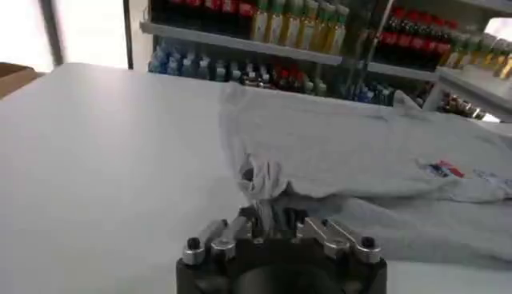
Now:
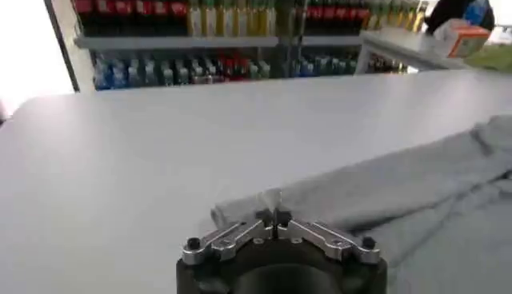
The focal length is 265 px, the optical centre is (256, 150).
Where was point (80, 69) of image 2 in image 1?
[139, 52]
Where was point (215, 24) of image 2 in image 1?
[279, 32]
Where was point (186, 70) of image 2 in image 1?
[238, 72]
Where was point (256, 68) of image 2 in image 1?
[311, 85]
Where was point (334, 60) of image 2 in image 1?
[397, 93]
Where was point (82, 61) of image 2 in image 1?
[142, 45]
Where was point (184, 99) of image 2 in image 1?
[227, 98]
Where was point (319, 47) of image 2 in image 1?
[385, 76]
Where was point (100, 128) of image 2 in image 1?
[124, 110]
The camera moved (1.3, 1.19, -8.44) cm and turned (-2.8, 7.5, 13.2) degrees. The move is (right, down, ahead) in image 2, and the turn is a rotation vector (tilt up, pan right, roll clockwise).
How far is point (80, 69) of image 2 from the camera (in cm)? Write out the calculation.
Same point in image 1: (139, 52)
Lens distortion: small
Corrected for the turn = (139, 52) rotated by (2.8, -7.5, -13.2) degrees = (69, 65)
Shift in x = 69 - 80 = -11 px
Pixels from centre = 69 - 256 = -187 px
Depth = (focal length * move right - pixels from centre * move ahead) / shift = (265 * 1.3 - (-187) * (-8.44)) / (-11) = (344.5 - 1578.28) / (-11) = -1233.78 / (-11) = 112.2 cm
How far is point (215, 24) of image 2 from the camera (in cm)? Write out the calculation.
Same point in image 1: (279, 32)
Lens distortion: small
Corrected for the turn = (279, 32) rotated by (2.8, -7.5, -13.2) degrees = (215, 18)
Shift in y = 18 - 24 = -6 px, too small to triangulate
Depth by eye: about 121.1 cm
